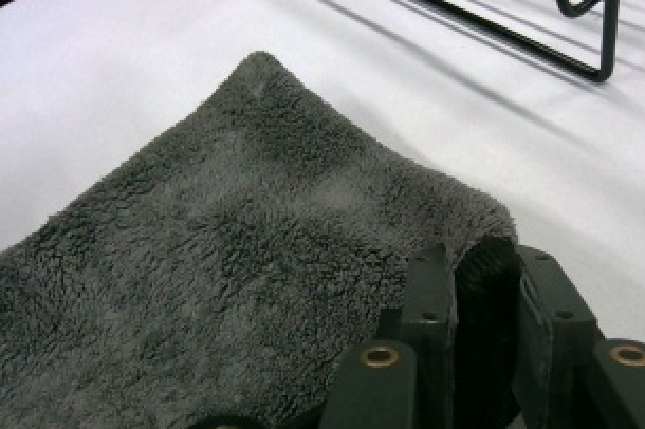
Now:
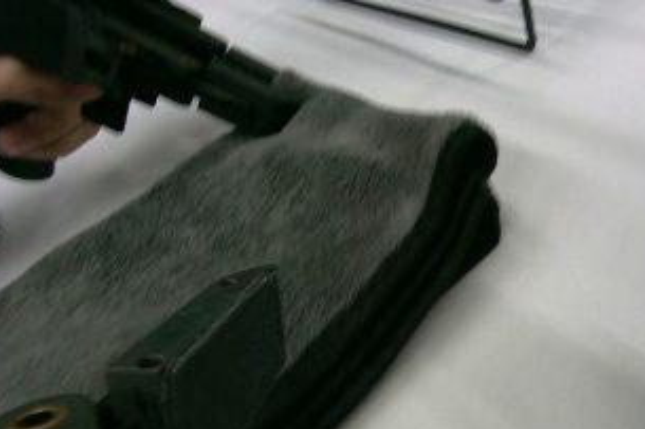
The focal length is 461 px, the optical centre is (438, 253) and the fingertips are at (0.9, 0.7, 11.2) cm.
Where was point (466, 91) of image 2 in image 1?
[508, 129]
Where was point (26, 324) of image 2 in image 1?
out of view
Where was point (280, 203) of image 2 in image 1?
[240, 299]
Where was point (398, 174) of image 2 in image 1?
[414, 281]
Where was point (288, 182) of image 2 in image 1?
[252, 266]
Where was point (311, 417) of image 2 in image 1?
out of view
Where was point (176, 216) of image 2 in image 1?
[90, 287]
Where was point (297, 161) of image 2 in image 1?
[267, 230]
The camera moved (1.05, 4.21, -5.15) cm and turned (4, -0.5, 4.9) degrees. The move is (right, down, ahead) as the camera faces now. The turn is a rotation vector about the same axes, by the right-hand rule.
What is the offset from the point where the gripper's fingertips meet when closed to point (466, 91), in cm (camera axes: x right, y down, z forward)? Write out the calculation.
In image 1: (508, 129)
Lens distortion: small
Without the rotation = (508, 129) rotated by (-4, 0.5, -4.9) degrees = (502, 157)
Shift in y = 157 - 91 = 66 px
Pixels from centre = 157 - 253 = -96 px
Depth = (focal length * move down - pixels from centre * move ahead) / shift = (461 * 4.21 - (-96) * (-5.15)) / 66 = (1940.81 - 494.4) / 66 = 1446.41 / 66 = 21.9 cm
Right of the camera = (x - centre x) * depth / focal length = (466 - 438) * 21.9 / 461 = 1.3 cm
Down from the camera = (y - centre y) * depth / focal length = (91 - 253) * 21.9 / 461 = -7.7 cm
Offset = (right, down, depth) - fingertips = (1.3, -7.7, 21.9) - (0.9, 0.7, 11.2) = (0.4, -8.4, 10.7) cm
Between the fingers? no
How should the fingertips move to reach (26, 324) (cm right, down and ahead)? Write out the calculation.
In image 1: out of view, so can't triangulate
Depth by eye: about 17.9 cm
Right of the camera: about -16.2 cm
Down from the camera: about 2.8 cm
Offset = (right, down, depth) - fingertips = (-16.2, 2.8, 17.9) - (0.9, 0.7, 11.2) = (-17.1, 2.1, 6.7) cm
Between the fingers? no
